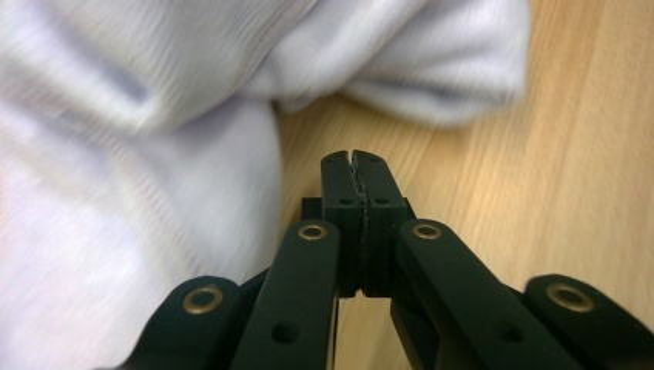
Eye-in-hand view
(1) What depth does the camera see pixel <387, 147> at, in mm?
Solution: 143mm.
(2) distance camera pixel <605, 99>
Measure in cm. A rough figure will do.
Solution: Roughly 14cm from the viewpoint.
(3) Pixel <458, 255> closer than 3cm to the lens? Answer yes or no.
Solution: No
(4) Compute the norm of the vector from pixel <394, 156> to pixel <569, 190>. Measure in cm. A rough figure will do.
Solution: Close to 7cm.
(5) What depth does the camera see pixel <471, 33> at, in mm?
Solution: I'd estimate 122mm.
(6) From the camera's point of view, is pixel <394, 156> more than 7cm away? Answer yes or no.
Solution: Yes
